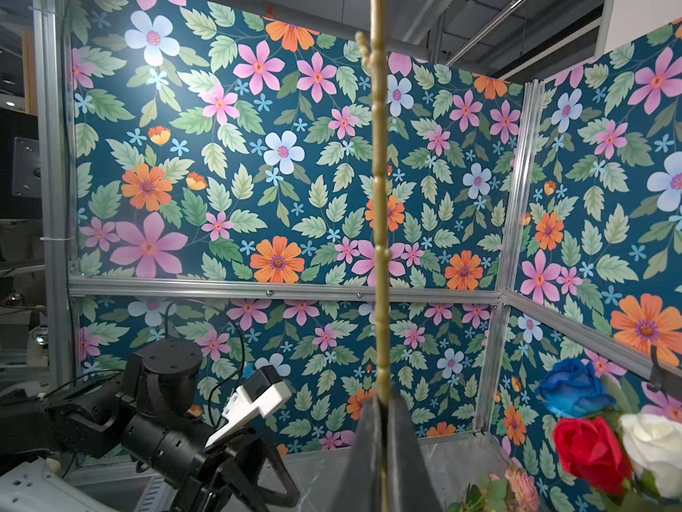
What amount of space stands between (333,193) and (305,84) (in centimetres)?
23.8

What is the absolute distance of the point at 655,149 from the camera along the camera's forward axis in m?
0.421

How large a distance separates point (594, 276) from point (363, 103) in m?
0.628

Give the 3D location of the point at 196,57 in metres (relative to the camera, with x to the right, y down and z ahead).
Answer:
(-0.290, -0.384, 0.631)

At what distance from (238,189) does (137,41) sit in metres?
0.308

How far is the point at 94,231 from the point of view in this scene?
2.193 ft

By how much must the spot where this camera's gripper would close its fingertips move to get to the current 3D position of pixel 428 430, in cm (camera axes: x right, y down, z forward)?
(26.0, 45.4, 77.2)

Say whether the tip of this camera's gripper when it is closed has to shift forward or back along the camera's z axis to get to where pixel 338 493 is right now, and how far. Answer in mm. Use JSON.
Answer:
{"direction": "back", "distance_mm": 33}

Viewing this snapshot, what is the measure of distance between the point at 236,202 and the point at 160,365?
40.9 centimetres

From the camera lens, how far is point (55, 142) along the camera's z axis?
607 millimetres

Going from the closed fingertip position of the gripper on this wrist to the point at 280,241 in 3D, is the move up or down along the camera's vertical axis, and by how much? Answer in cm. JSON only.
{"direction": "up", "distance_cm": 8.2}

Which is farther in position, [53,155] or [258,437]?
[53,155]

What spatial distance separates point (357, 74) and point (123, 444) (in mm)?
731

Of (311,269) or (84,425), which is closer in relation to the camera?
(84,425)

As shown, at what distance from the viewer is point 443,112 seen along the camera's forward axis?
0.701m

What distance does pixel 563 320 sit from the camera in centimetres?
58.5

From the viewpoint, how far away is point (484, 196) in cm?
75.3

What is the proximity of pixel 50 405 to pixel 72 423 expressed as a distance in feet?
0.124

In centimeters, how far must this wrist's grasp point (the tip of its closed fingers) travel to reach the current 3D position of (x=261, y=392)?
29.5

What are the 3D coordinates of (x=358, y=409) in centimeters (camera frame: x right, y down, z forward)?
(5.8, 40.5, 82.4)

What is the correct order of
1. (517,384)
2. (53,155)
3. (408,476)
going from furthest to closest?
(517,384)
(53,155)
(408,476)

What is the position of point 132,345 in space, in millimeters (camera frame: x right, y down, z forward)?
(-451, 184, 720)

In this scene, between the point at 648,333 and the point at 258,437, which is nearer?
the point at 258,437

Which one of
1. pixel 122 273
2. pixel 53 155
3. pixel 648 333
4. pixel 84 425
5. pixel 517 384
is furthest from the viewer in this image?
pixel 517 384

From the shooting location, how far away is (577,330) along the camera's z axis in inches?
21.72

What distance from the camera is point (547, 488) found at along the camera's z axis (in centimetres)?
63.6

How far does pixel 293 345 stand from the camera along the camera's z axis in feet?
2.525
